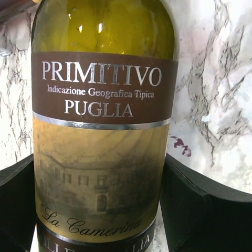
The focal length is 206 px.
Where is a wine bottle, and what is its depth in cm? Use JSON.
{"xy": [103, 130], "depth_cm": 8.1}
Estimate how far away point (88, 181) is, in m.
0.09
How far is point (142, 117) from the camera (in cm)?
8.4
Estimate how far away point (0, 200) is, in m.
0.09
